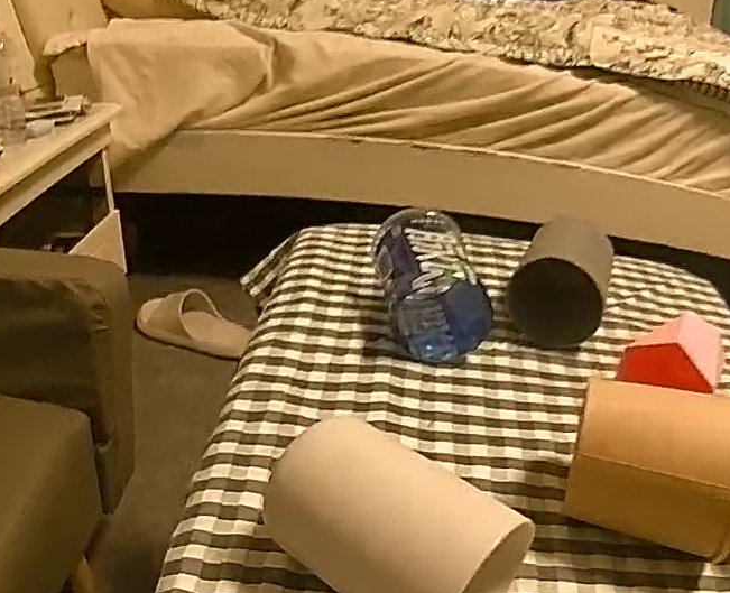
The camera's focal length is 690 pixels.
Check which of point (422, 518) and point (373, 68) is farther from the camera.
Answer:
Point (373, 68)
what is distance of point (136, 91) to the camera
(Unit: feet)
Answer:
4.4 feet
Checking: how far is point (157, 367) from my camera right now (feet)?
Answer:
4.3 feet
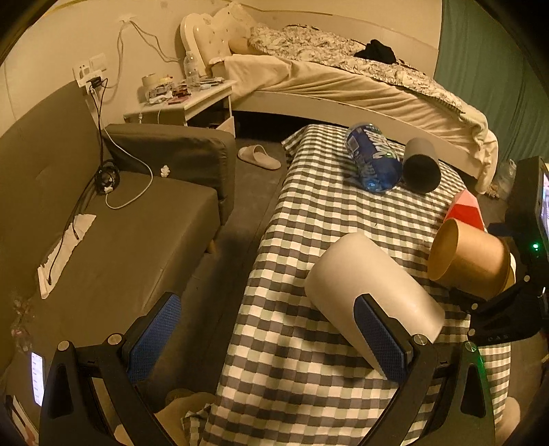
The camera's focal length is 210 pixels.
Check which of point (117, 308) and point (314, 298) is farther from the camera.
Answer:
Point (117, 308)
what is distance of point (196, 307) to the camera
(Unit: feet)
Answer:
2.2 feet
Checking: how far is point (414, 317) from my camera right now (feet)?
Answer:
0.3 feet
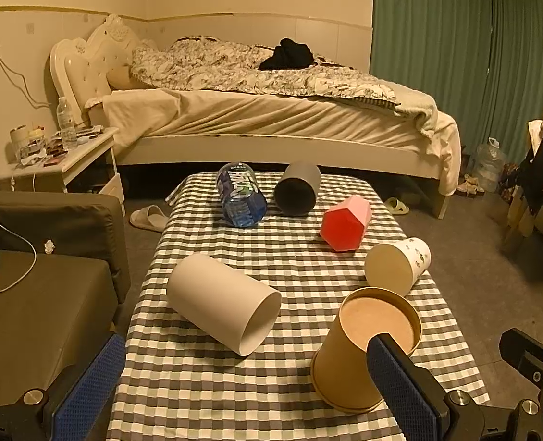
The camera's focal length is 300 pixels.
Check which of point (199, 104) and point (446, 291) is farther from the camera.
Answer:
Point (199, 104)
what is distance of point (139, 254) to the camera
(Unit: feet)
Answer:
3.8 feet
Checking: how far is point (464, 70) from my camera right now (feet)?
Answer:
8.1 feet
